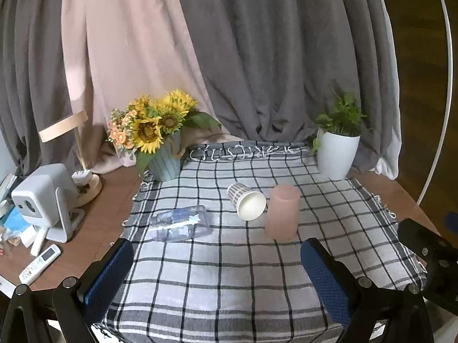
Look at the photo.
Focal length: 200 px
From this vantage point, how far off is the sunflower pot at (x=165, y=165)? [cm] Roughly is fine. About 61 centimetres.
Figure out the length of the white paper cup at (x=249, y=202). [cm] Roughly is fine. About 10 centimetres.
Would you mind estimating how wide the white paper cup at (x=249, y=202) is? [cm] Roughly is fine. About 7 centimetres.
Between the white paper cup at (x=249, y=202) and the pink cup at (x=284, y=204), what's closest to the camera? The pink cup.
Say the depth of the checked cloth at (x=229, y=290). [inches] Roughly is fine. About 13 inches.
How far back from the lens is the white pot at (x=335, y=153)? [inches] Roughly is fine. About 20 inches.
